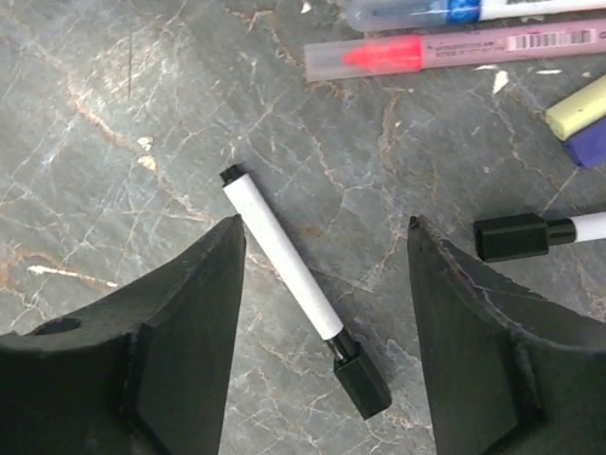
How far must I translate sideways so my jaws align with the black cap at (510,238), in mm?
right 64 millimeters
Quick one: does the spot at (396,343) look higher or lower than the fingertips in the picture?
lower
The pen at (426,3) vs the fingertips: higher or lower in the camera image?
higher
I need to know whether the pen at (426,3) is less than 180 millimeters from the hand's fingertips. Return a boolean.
true
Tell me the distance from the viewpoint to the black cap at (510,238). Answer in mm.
182 millimeters
